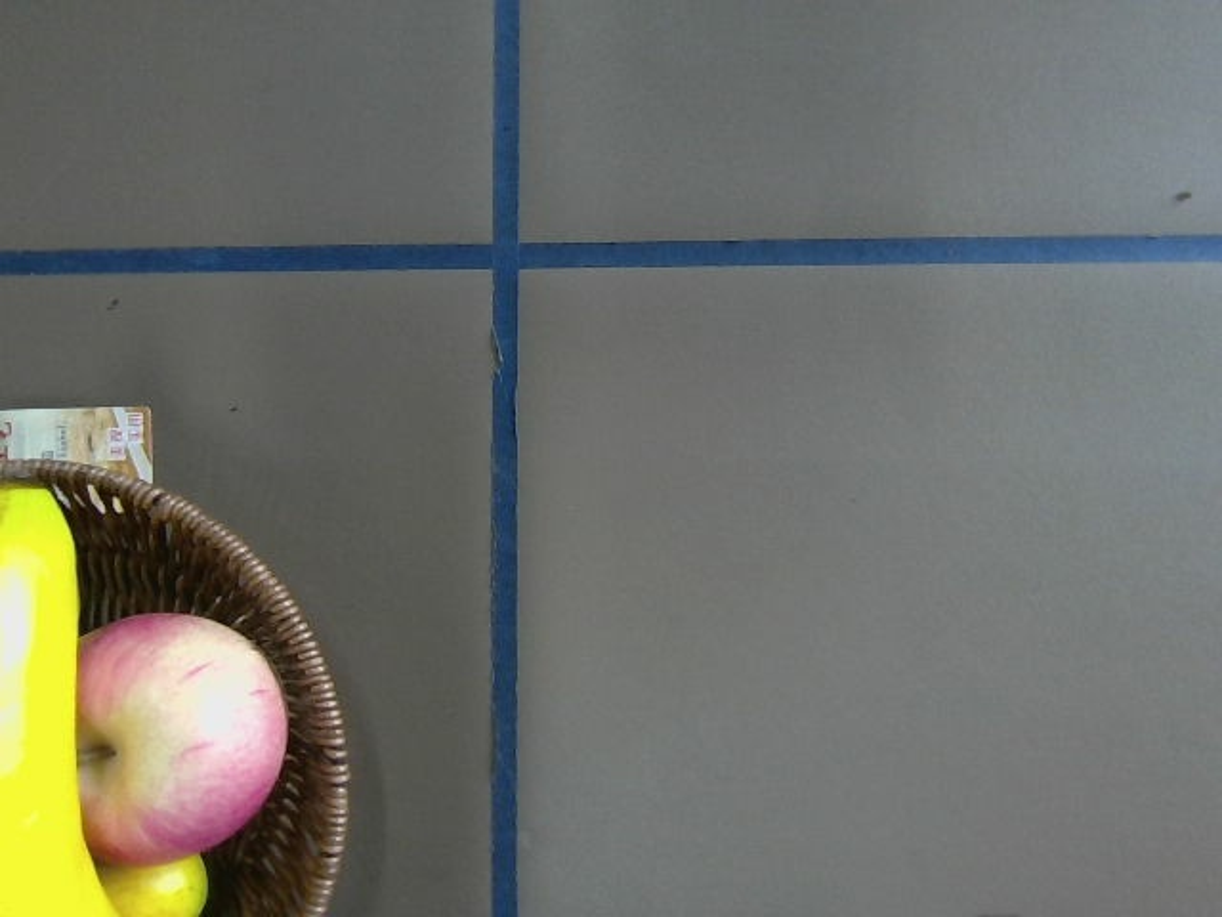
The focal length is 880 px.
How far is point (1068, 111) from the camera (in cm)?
33.7
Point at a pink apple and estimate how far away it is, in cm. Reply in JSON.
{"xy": [170, 736], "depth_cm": 27.2}
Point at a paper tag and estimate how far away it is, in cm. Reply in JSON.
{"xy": [79, 438], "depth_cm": 35.0}
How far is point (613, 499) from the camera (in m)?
0.35
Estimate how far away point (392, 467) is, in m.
0.35
